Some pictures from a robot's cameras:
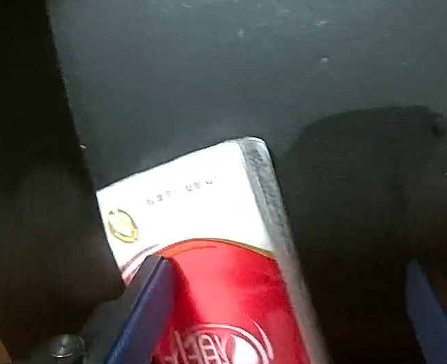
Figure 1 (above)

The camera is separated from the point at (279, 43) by 14.2 cm.
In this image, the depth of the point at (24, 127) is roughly 14.1 cm.
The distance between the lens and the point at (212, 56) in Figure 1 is 15.1 cm.
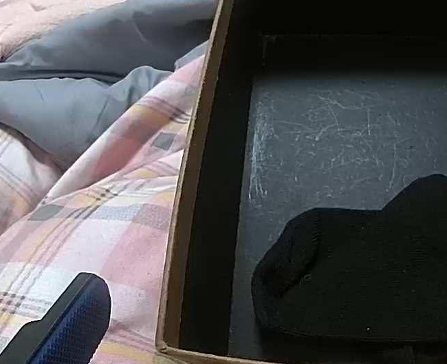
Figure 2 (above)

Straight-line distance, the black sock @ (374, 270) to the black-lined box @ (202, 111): 9.7 cm.
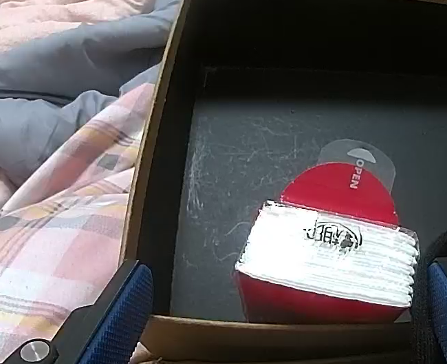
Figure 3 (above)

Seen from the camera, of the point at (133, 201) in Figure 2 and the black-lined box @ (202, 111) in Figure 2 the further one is the point at (133, 201) in Figure 2.
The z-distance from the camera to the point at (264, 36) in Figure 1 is 14.4 cm.
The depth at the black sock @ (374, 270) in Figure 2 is 16.9 cm.
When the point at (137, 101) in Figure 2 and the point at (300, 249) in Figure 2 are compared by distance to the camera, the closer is the point at (300, 249) in Figure 2.
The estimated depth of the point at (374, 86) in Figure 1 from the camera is 13.3 cm.
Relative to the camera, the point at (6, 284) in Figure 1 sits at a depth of 11.6 cm.
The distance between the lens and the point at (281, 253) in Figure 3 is 12.1 cm.
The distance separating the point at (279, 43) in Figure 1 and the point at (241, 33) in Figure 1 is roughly 1.5 cm.
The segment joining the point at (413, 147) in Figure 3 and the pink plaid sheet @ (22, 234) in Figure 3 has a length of 25.2 cm.
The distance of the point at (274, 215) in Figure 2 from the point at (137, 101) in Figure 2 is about 16.1 cm.
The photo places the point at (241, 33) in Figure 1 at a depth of 14.6 cm.
